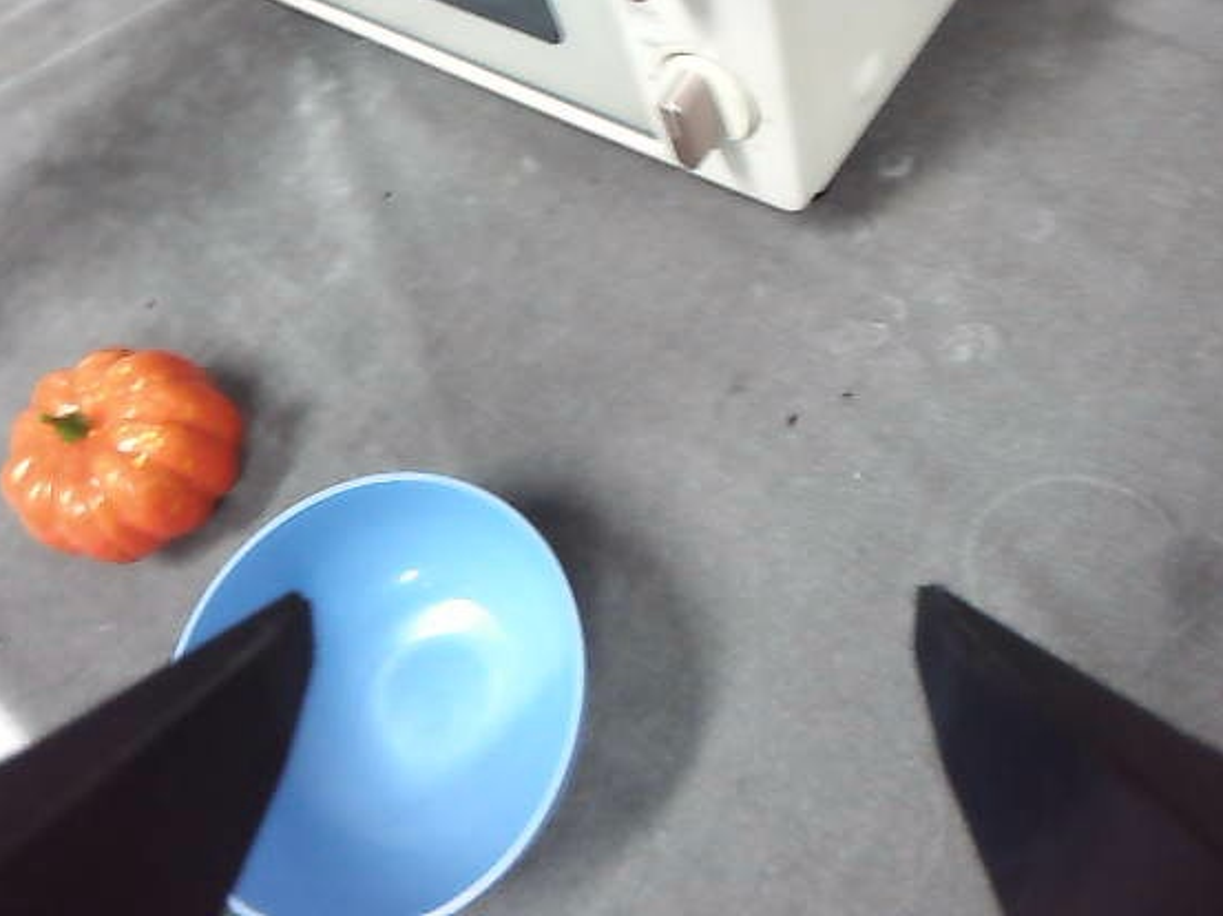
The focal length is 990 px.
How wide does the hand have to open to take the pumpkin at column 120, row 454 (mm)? That'd be about 88 millimeters.
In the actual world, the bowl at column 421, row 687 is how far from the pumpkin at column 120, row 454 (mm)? roughly 140 millimeters
